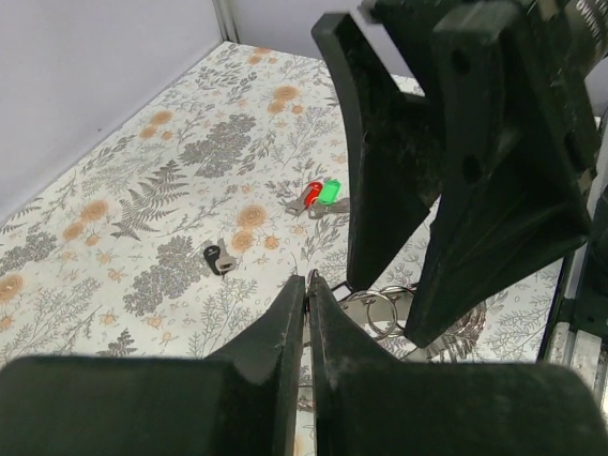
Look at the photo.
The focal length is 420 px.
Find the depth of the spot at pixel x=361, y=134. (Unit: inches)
Somewhere near 6.8 in.
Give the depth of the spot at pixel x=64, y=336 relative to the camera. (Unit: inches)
About 18.9 in.
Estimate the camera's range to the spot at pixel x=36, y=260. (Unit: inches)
22.0 in or so.
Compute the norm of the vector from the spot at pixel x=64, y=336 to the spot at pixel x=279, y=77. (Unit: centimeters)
Roughly 54.4 cm in a straight line.
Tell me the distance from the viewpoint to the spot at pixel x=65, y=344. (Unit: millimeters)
Estimated at 474 mm.
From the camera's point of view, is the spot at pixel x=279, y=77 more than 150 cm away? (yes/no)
No.
